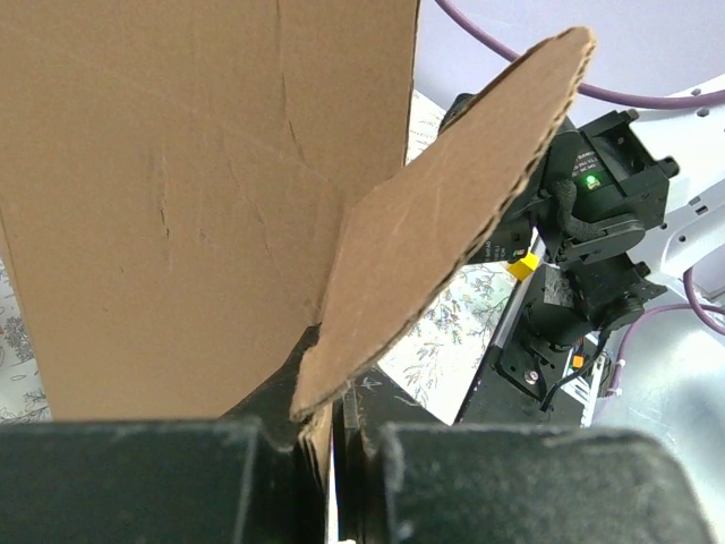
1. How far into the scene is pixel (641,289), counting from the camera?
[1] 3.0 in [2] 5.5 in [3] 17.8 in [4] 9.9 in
3
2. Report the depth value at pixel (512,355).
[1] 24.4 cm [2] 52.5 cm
2
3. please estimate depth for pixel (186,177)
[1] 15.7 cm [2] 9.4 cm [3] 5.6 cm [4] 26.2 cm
1
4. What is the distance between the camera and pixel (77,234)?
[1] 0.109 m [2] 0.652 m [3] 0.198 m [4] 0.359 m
3
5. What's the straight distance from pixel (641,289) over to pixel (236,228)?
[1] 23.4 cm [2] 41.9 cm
2
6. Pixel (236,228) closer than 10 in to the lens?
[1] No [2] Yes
2
